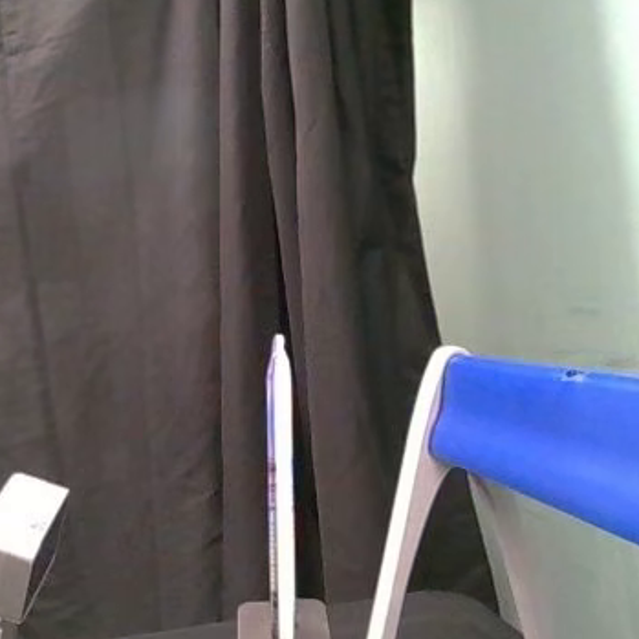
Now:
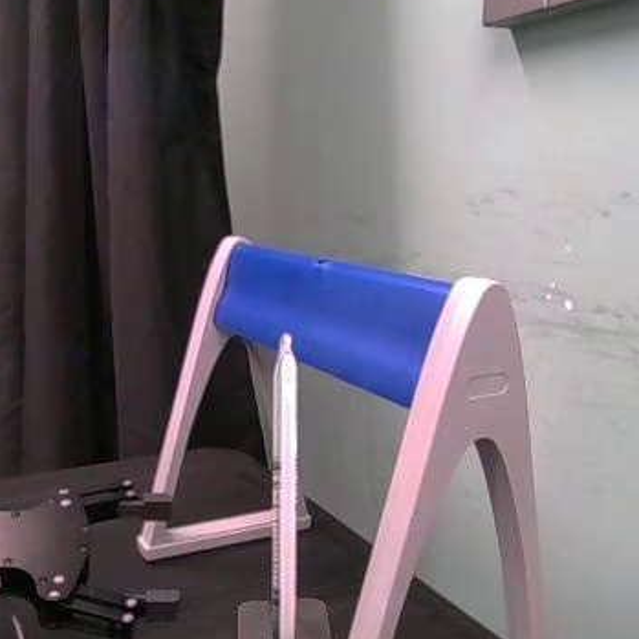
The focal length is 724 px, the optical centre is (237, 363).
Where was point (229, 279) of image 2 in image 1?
[446, 398]
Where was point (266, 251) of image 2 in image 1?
[490, 363]
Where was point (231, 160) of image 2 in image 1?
[433, 261]
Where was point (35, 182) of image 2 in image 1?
[229, 302]
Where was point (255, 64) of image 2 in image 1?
[452, 160]
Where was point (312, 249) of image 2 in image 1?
[535, 351]
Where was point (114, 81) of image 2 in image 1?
[304, 192]
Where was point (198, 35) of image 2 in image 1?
[390, 136]
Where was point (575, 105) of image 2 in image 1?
out of view
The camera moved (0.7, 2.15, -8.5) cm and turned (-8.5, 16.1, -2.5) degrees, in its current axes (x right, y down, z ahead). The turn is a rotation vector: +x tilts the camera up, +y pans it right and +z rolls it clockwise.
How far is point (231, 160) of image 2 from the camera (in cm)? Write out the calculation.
In image 1: (433, 261)
Lens distortion: small
With the camera's turn undone = (433, 261) rotated by (8.5, -16.1, 2.5) degrees = (234, 158)
Parallax in x = 234 − 231 = 3 px, too small to triangulate
Estimated depth ≈ 140.6 cm
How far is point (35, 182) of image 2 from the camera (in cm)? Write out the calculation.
In image 1: (229, 302)
Lens distortion: small
With the camera's turn undone = (229, 302) rotated by (8.5, -16.1, 2.5) degrees = (22, 181)
Parallax in x = 22 − 35 = -13 px
Pixels from centre = 22 − 237 = -215 px
Depth = (focal length × move right − pixels from centre × move ahead) ÷ parallax = (724 × 0.7 − (-215) × (-8.5)) ÷ (-13) = (506.8 − 1827.5) ÷ (-13) = -1320.7 ÷ (-13) = 101.6 cm
